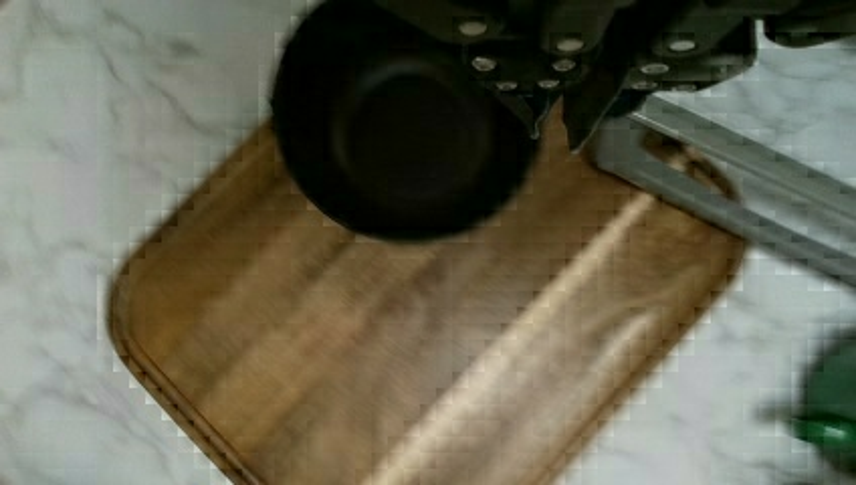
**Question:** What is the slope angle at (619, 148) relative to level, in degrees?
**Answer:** 59

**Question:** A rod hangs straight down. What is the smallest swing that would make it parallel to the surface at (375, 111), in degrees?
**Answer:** 88

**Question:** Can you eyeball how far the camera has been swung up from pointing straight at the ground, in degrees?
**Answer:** 7

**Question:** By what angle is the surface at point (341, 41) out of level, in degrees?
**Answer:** 63

